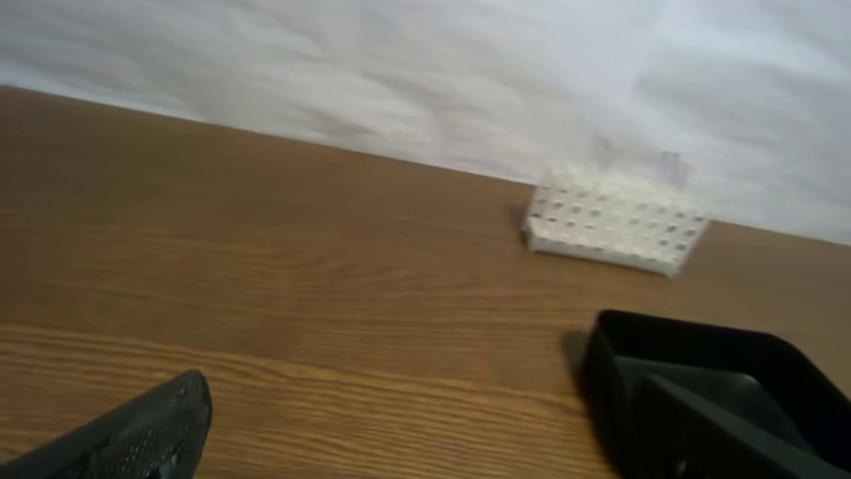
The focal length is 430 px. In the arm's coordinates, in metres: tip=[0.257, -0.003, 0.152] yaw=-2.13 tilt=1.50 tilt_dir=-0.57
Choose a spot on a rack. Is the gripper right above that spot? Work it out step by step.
Rack: at (614, 218)
Going straight down, the gripper lands: below the picture
Error right in the picture ≈ 0.217 m
Error up in the picture ≈ 0.361 m
Picture right, in the arm's axes = (cos(yaw), sin(yaw)) = (cos(-2.13), sin(-2.13)) = (-0.531, -0.848)
Picture up, in the arm's axes = (-sin(yaw), cos(yaw)) = (0.848, -0.531)
Move = error right × picture right + error up × picture up = 0.217 × (-0.531, -0.848) + 0.361 × (0.848, -0.531) = (0.191, -0.376) m
Goal = tip + move = (0.257, -0.003) + (0.191, -0.376) = (0.448, -0.379) m
Distance to move = √(0.191² + (-0.376)²) = 0.422 m
Lined up (within 0.02 m)? 0.422 ≥ 0.02, so no
